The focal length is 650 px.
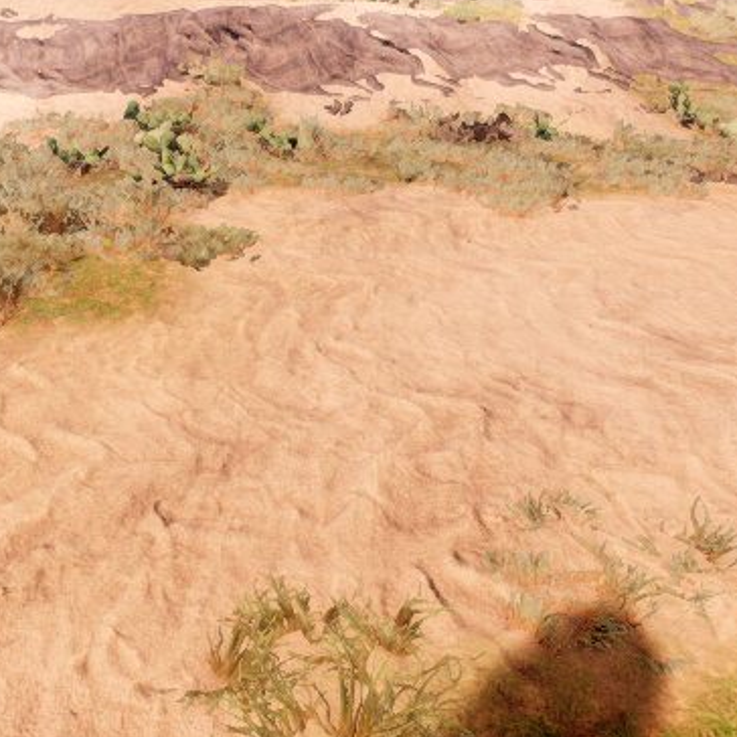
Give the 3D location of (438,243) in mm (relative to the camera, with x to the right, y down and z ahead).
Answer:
(471, -885, 4496)

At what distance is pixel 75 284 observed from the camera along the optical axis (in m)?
3.50

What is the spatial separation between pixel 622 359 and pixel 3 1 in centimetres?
1277

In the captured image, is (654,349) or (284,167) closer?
(654,349)

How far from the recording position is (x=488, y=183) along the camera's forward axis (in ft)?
19.6

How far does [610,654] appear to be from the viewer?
5.59 ft

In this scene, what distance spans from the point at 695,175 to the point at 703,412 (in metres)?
5.11

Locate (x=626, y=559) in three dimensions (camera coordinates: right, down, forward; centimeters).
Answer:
(71, 52, 197)

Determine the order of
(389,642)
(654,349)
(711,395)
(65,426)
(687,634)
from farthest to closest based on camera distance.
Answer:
(654,349) > (711,395) > (65,426) > (687,634) > (389,642)

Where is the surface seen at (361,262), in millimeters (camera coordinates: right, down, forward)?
(-58, -696, 4105)

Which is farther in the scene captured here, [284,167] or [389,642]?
[284,167]

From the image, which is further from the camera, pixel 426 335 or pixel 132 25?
pixel 132 25

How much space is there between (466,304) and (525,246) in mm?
1252

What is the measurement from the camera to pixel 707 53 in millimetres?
11067

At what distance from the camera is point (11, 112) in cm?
847

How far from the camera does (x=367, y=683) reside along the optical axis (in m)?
1.48

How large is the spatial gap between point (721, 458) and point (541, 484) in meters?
0.72

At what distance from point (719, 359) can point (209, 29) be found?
31.2 feet

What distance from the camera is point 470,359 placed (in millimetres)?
2974

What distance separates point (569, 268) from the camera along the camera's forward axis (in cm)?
415

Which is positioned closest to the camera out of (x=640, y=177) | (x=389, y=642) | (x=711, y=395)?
(x=389, y=642)

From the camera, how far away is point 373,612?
167 centimetres

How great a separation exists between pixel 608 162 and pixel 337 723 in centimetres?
637
